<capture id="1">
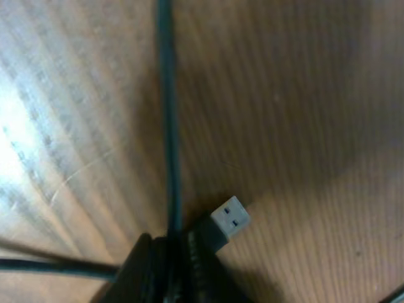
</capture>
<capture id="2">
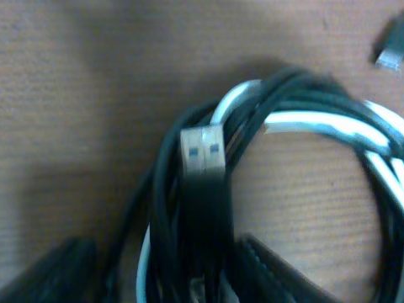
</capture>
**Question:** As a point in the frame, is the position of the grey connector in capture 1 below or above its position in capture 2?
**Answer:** below

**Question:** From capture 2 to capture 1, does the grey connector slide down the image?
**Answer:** yes

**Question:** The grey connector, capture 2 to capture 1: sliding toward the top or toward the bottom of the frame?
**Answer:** toward the bottom

